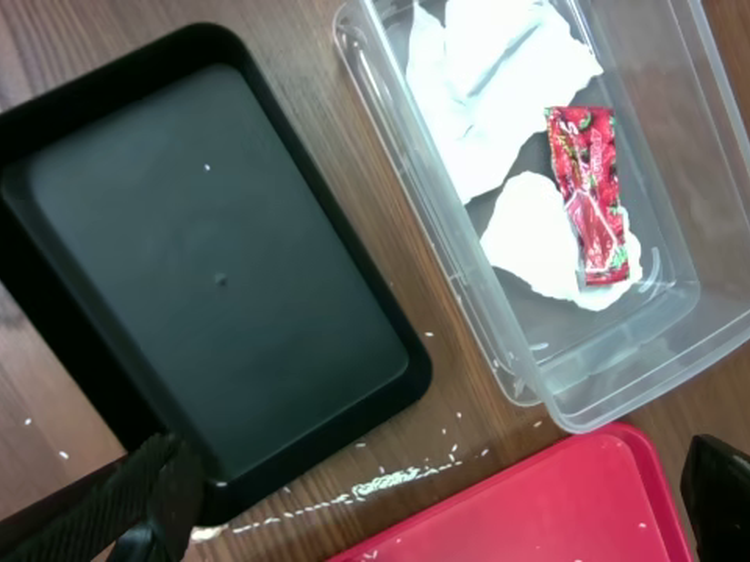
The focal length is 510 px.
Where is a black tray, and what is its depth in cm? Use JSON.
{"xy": [136, 197], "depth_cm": 32.9}
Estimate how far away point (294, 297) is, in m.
0.355
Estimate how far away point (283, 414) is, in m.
0.359
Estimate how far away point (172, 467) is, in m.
0.087
